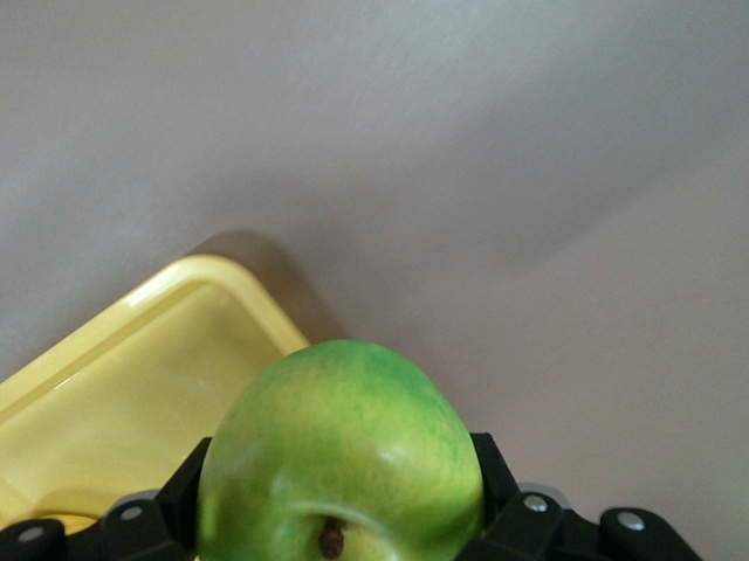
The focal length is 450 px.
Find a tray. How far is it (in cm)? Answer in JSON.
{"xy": [108, 411], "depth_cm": 32.3}
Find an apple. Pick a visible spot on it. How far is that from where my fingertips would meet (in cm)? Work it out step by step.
Where the fingertips would meet: pixel (347, 447), depth ≈ 16.4 cm
Apple: pixel (342, 458), depth ≈ 10.7 cm
Forward = object depth − fingertip depth = 10.7 − 16.4 = -5.7 cm
Right of the fingertips ≈ 0.3 cm
Down from the fingertips ≈ -1.8 cm
Total distance = √(forward² + right² + down²) = √((-5.7)² + 0.3² + (-1.8)²) = 6.0 cm
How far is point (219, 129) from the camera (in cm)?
26.3
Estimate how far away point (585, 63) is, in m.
0.26
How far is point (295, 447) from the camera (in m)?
0.11
